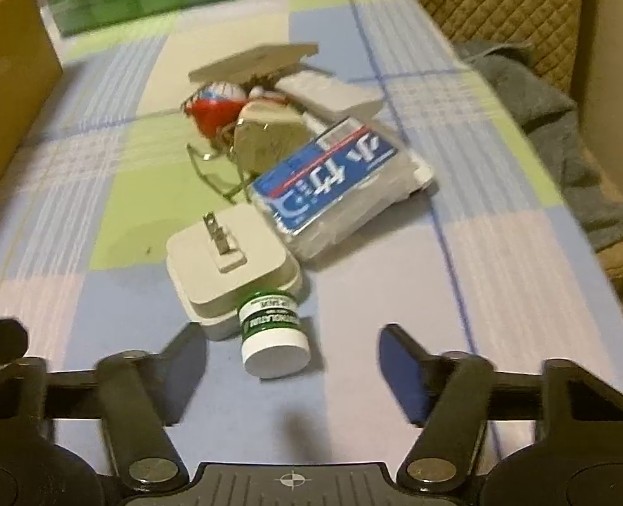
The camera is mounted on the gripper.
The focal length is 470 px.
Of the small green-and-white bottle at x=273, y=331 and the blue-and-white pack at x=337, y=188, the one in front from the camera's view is the small green-and-white bottle.
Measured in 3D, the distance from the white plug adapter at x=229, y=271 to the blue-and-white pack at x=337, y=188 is 0.072 meters.
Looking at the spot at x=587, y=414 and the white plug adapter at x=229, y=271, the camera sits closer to the spot at x=587, y=414.
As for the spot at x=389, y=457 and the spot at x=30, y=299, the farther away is the spot at x=30, y=299.
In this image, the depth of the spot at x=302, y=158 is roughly 0.274 meters.
